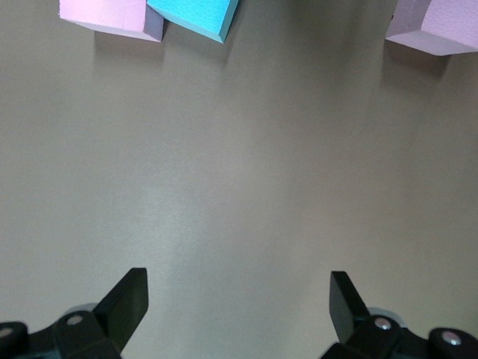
Question: Suppose an object were set at the exact midpoint of the sky blue block at pixel (198,2) and the pink block at pixel (100,2). Would it show up right of the sky blue block at pixel (198,2) in the image?
Answer: No.

Question: If the camera had to face away from the pink block at pixel (100,2), which way would it rotate, left or right?
Answer: Right.

